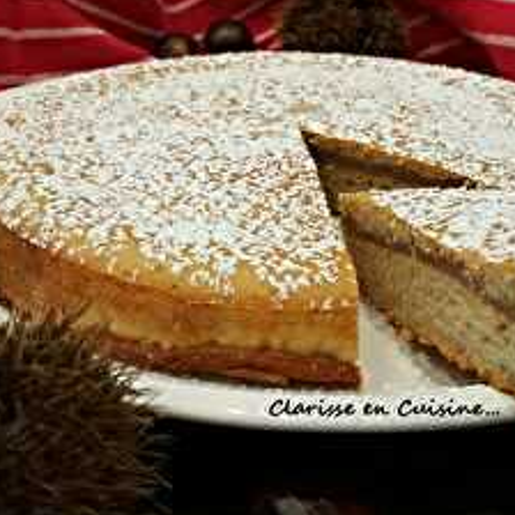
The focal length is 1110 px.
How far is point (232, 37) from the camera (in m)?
0.57
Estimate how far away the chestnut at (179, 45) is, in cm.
58.4
